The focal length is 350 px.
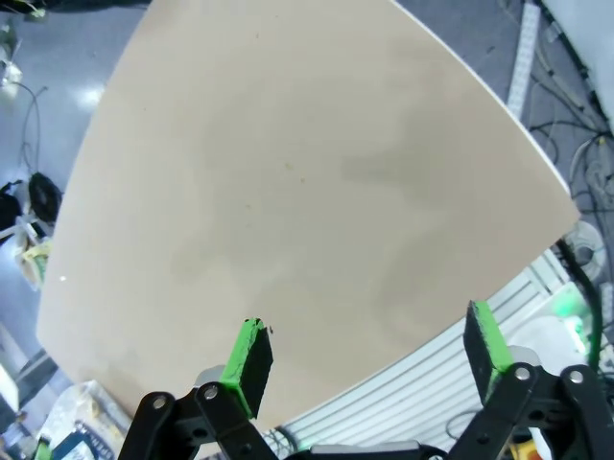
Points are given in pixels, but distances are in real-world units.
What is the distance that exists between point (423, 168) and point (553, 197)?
0.515 feet

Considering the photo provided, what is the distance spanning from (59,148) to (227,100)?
197.3cm

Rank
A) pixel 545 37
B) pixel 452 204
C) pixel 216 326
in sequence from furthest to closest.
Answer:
1. pixel 545 37
2. pixel 216 326
3. pixel 452 204

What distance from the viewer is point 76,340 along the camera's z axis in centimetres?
67.2

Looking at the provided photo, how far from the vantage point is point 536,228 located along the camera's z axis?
0.333m

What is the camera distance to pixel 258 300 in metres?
0.470

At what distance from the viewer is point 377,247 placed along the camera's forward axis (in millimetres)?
398

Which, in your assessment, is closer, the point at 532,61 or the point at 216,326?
the point at 216,326

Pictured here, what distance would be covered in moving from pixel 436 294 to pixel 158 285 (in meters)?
0.408

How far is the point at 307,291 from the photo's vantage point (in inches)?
17.45

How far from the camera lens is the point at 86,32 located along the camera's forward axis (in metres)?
1.446

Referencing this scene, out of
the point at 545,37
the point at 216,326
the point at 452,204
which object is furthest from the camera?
the point at 545,37

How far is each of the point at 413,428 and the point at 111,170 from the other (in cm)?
67.8

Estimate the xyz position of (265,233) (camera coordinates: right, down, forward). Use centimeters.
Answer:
(-4.6, -0.8, 43.4)

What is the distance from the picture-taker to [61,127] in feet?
5.503

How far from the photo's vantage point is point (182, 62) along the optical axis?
39.5cm

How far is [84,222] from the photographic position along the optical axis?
541mm

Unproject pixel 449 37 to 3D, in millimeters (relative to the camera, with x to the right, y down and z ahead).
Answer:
(480, -660, 936)

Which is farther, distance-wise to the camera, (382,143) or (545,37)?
(545,37)

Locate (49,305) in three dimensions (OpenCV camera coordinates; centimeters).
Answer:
(-60.6, 15.6, 67.4)

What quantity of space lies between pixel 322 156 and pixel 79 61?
1955 mm

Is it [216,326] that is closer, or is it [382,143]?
[382,143]

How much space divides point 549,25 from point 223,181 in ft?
3.967
